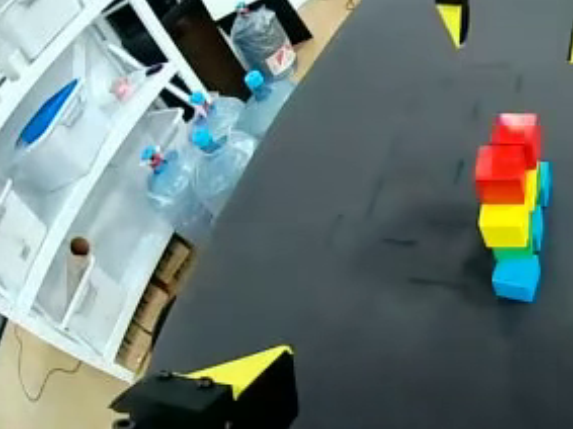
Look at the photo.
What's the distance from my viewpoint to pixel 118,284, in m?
Roughly 1.584 m from the viewpoint.
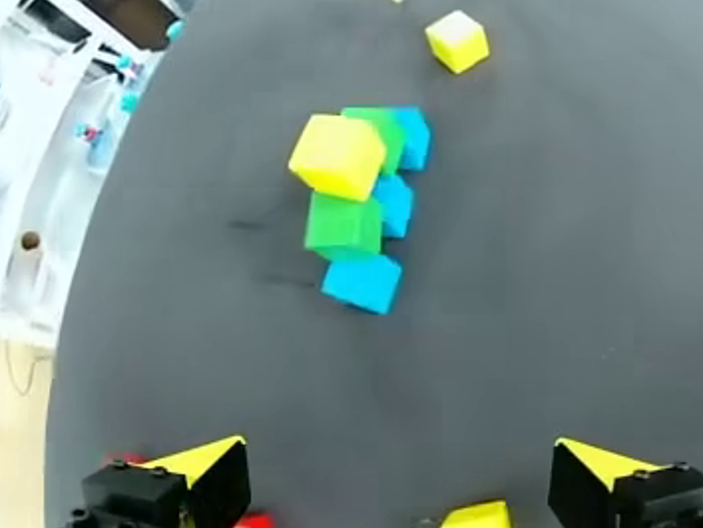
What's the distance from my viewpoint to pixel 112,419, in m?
Roughly 0.331 m from the viewpoint.
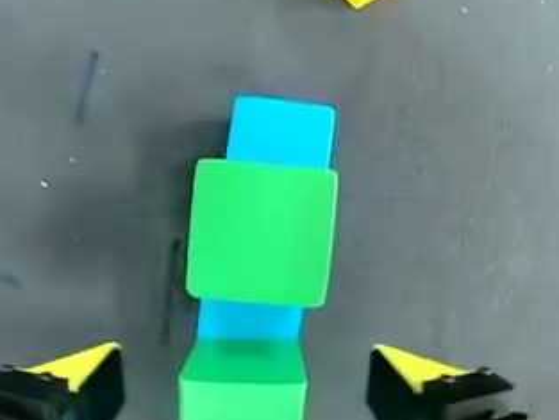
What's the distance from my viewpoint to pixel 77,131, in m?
Roughly 0.132 m from the viewpoint.
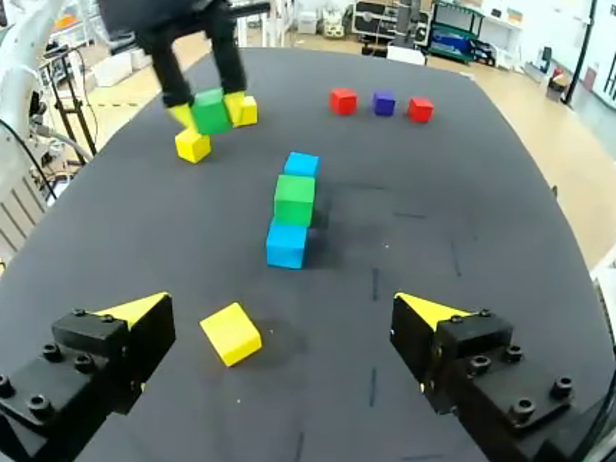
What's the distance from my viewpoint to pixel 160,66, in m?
Roughly 0.192 m from the viewpoint.
